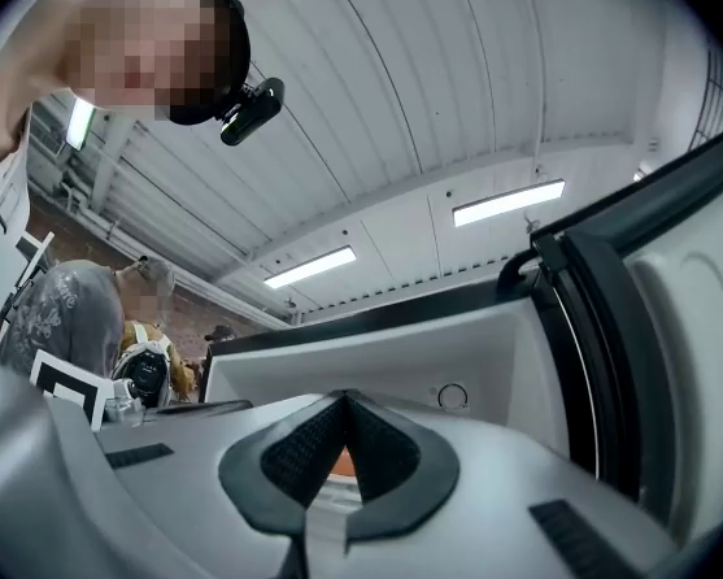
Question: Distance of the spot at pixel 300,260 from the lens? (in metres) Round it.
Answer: 2.5

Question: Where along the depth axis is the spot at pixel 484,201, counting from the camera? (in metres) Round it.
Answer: 1.5

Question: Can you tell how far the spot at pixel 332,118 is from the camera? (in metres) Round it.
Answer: 1.2

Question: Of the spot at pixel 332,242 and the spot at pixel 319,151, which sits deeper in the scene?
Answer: spot at pixel 332,242

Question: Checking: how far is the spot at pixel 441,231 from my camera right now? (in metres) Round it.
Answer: 2.3

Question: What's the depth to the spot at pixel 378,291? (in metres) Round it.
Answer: 3.4

